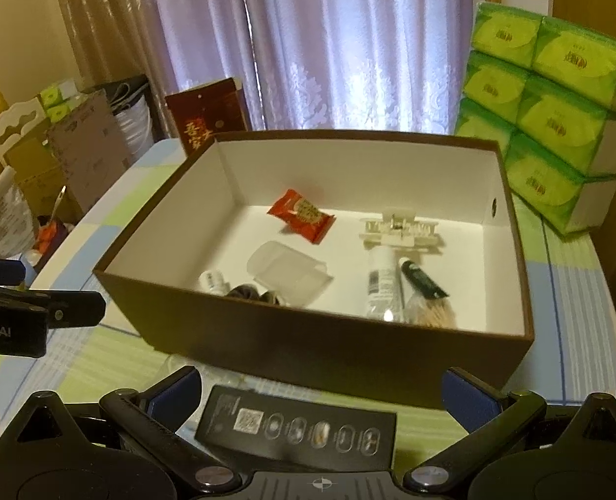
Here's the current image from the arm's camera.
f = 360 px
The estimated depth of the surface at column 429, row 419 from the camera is 0.266 m.
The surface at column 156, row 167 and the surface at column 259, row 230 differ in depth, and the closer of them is the surface at column 259, row 230.
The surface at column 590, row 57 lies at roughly 0.269 m from the camera.
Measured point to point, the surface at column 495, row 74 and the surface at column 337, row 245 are 0.334 m apart.
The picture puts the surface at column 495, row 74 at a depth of 0.426 m.
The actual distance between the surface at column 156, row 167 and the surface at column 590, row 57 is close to 0.711 m.
